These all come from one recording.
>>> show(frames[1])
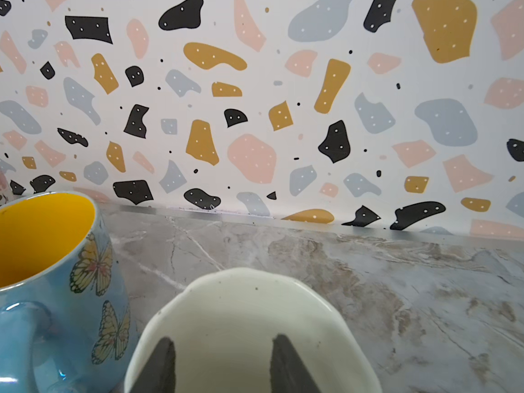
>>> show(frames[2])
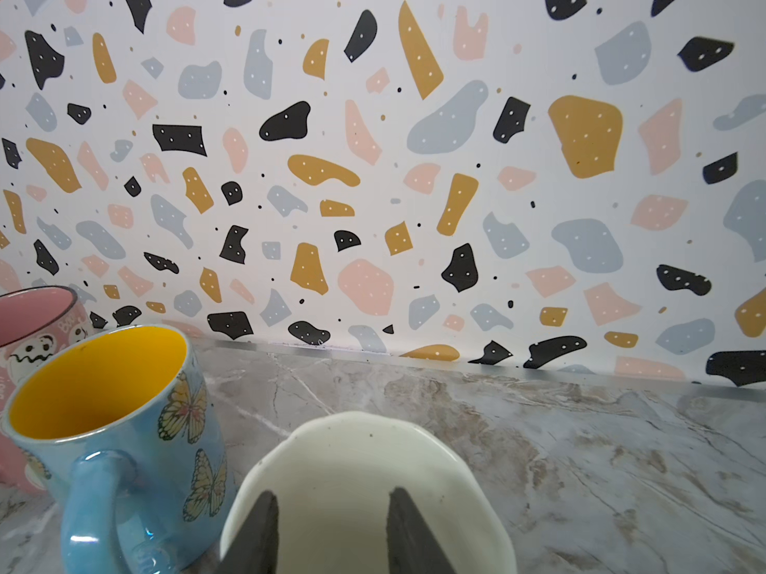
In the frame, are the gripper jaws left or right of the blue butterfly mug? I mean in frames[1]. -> right
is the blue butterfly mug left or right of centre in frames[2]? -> left
